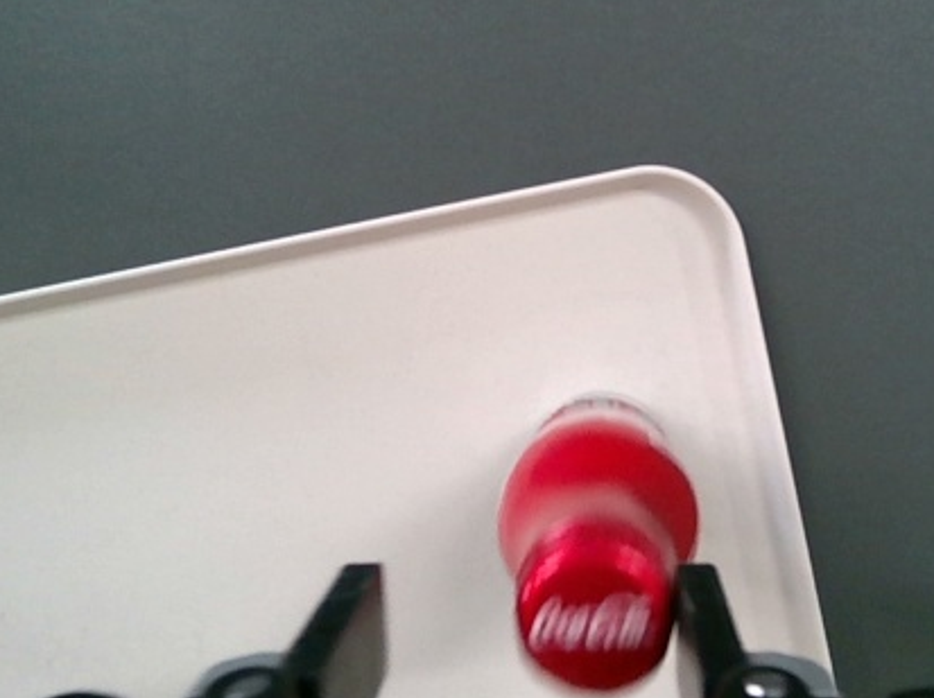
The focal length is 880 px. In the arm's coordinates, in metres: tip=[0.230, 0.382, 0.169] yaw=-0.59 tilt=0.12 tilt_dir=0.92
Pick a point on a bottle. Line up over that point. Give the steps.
Bottle: at (600, 554)
Where the gripper would land: (516, 605)
Offset right in the picture ≈ 0.015 m
Offset up in the picture ≈ 0.011 m
Picture right, in the arm's axes = (cos(yaw), sin(yaw)) = (cos(-0.59), sin(-0.59)) = (0.831, -0.556)
Picture up, in the arm's axes = (-sin(yaw), cos(yaw)) = (0.556, 0.831)
Move = offset right · picture right + offset up · picture up = 0.015 · (0.831, -0.556) + 0.011 · (0.556, 0.831) = (0.019, 0.001) m
New position = tip + move = (0.230, 0.382) + (0.019, 0.001) = (0.249, 0.383) m
Distance to move = √(0.019² + 0.001²) = 0.019 m
Lined up already (within 0.02 m)? 0.019 < 0.02, so yes
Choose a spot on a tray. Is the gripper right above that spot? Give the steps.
Tray: at (179, 443)
Where the gripper would land: (516, 605)
Offset right in the picture ≈ -0.138 m
Offset up in the picture ≈ 0.003 m
Picture right, in the arm's axes = (cos(yaw), sin(yaw)) = (cos(-0.59), sin(-0.59)) = (0.831, -0.556)
Picture up, in the arm's axes = (-sin(yaw), cos(yaw)) = (0.556, 0.831)
Move = offset right · picture right + offset up · picture up = -0.138 · (0.831, -0.556) + 0.003 · (0.556, 0.831) = (-0.113, 0.079) m
New position = tip + move = (0.230, 0.382) + (-0.113, 0.079) = (0.117, 0.461) m
Distance to move = √((-0.113)² + 0.079²) = 0.138 m
Lined up (within 0.02 m)? 0.138 ≥ 0.02, so no
